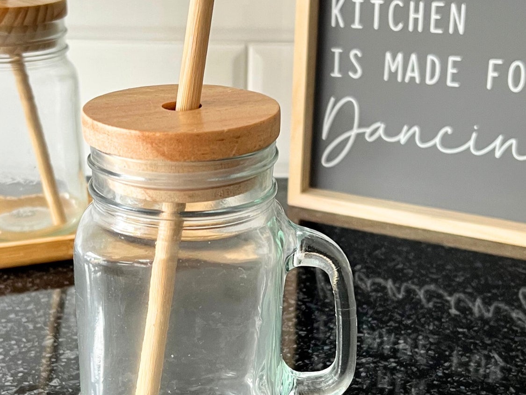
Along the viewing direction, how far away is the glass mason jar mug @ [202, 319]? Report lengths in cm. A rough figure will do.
Depth: 49 cm.
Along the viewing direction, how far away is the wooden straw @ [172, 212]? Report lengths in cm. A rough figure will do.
Depth: 45 cm.
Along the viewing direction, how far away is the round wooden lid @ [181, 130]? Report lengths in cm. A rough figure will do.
Depth: 43 cm.
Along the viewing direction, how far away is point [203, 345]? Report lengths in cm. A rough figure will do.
Depth: 49 cm.
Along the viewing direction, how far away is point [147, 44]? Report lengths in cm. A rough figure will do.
Depth: 76 cm.
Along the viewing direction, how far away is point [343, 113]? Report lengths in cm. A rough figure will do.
Depth: 72 cm.
